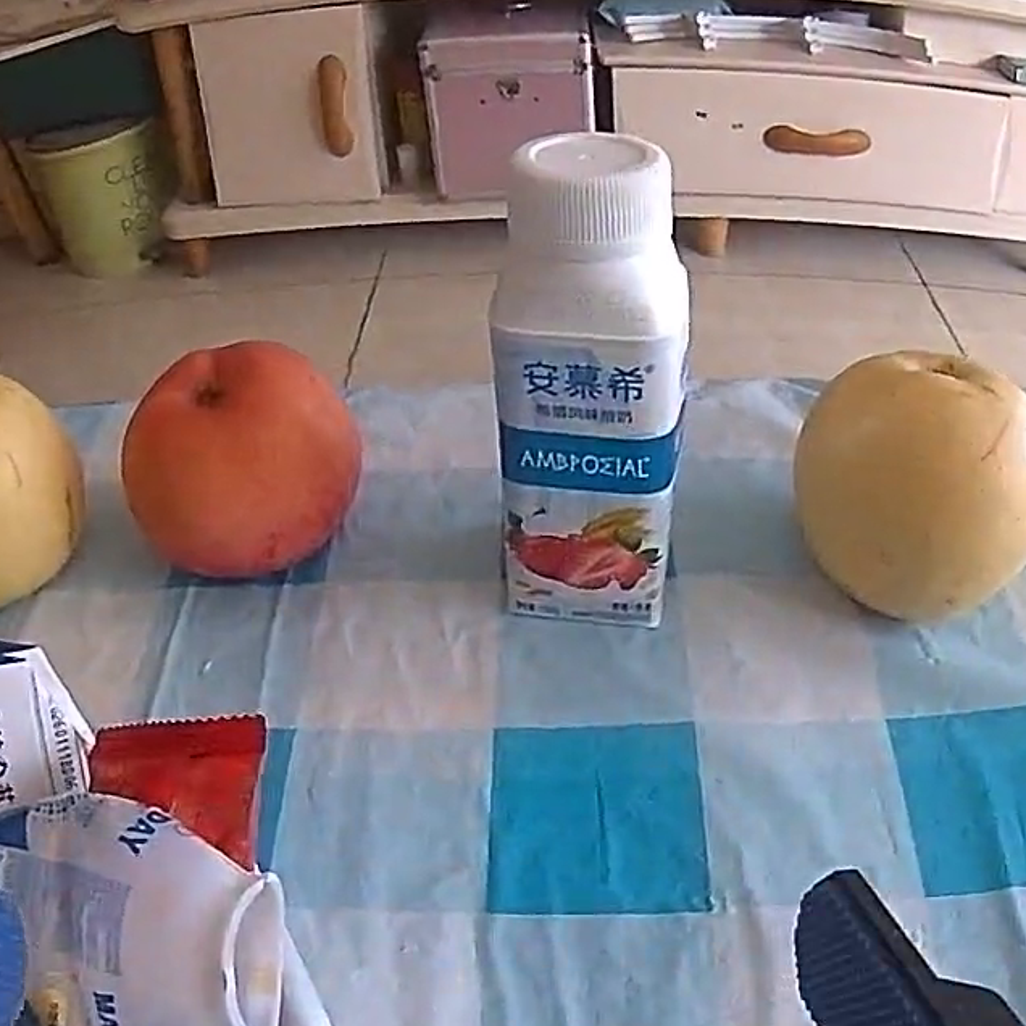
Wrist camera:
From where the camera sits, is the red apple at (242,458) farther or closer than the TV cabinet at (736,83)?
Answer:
closer
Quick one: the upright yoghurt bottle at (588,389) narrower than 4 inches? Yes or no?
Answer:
yes
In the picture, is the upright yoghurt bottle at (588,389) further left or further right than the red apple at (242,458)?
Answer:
right
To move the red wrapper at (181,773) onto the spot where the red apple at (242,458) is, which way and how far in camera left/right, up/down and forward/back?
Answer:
0.6 inches to the right; 3.6 inches up; 0.7 inches forward
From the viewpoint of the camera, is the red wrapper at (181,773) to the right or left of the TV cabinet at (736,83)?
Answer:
left
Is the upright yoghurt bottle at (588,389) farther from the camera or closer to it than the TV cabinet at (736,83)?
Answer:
closer
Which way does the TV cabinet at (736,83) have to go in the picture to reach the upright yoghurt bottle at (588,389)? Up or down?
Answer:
down
